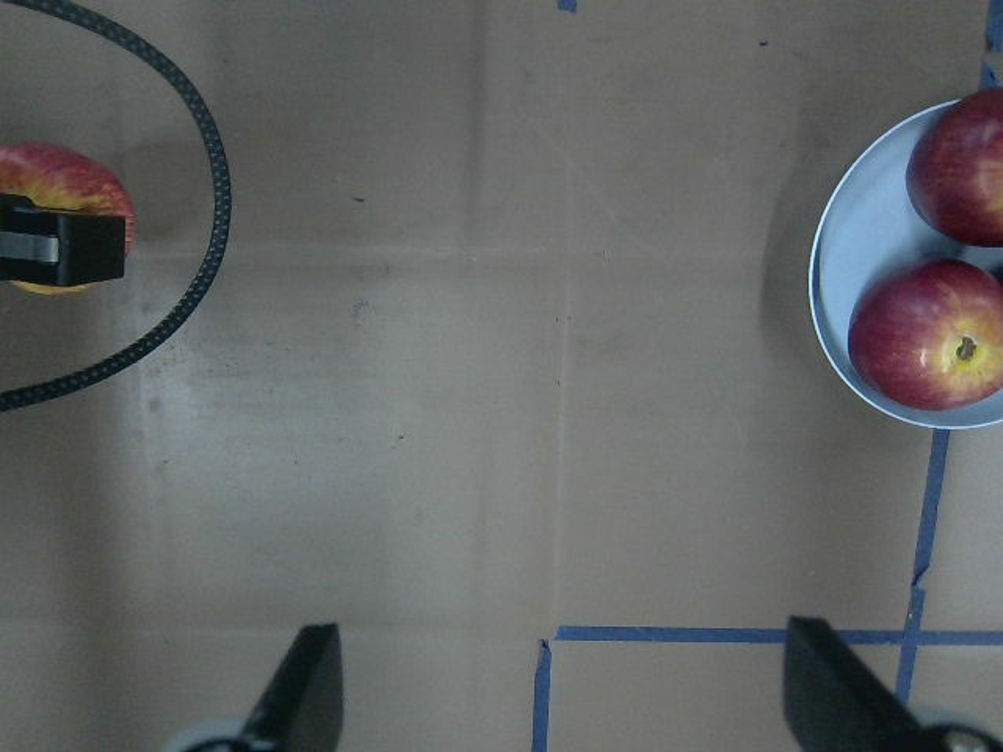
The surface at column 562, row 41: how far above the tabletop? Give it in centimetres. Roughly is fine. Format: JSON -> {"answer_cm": 0}
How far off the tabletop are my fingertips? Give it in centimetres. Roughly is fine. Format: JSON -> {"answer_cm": 28}
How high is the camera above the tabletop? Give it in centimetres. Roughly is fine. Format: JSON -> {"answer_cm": 42}
